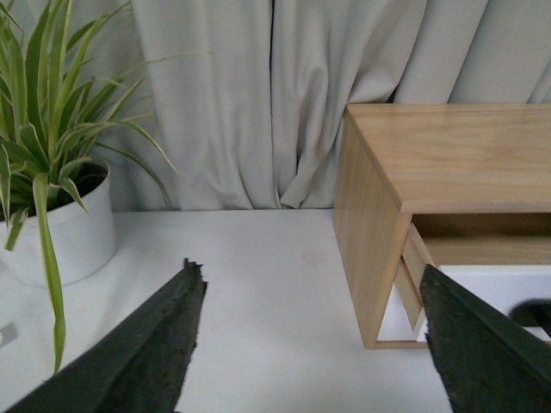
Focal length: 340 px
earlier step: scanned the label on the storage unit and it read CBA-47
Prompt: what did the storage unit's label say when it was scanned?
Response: the label read CBA-47.

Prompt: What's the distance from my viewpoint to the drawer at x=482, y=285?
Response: Around 24.2 cm.

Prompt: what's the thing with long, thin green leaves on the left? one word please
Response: plant

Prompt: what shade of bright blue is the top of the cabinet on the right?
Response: the cabinet top isn't blue, it's a light brown wood.

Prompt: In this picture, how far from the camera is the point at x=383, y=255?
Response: Around 33.1 cm.

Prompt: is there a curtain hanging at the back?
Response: yes, there is

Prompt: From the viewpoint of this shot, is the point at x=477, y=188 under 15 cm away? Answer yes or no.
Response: No.

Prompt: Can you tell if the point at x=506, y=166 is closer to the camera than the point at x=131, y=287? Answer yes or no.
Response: Yes.

